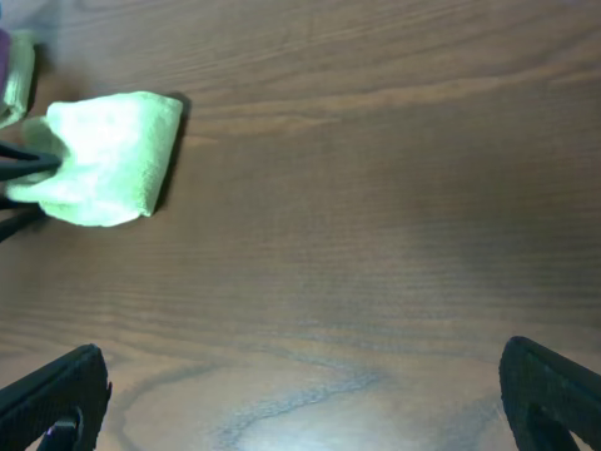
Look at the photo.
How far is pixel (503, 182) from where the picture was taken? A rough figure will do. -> Roughly 248 mm.
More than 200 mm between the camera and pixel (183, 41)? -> Yes.
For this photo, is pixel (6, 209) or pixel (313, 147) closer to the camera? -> Pixel (313, 147).
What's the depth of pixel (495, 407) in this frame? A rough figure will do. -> Roughly 212 mm.
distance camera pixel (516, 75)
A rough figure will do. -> Roughly 266 mm.
